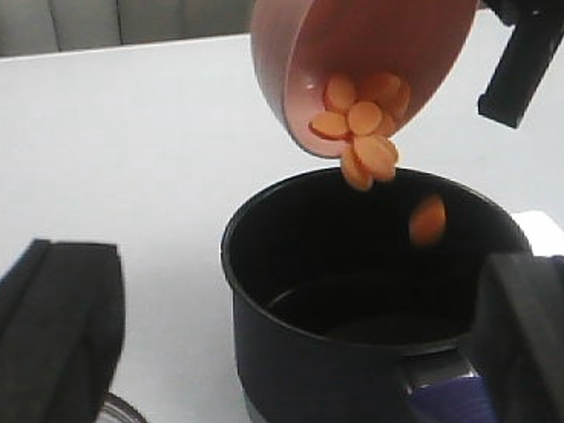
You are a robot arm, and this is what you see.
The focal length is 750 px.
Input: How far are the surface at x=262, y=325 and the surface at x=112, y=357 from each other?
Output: 269 mm
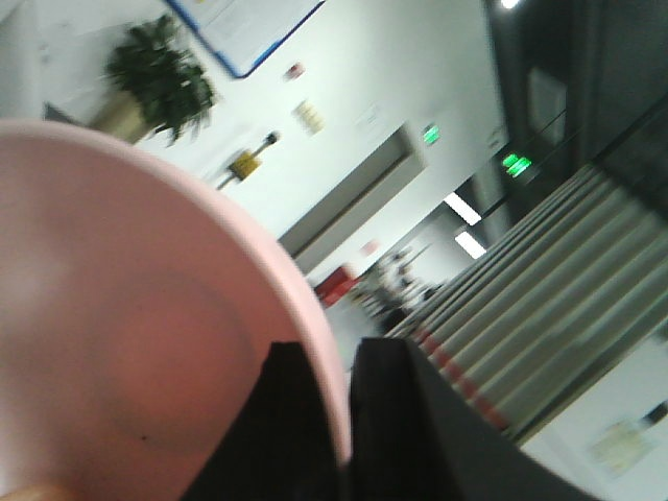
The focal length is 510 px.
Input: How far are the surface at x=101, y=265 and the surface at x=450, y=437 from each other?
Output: 106 mm
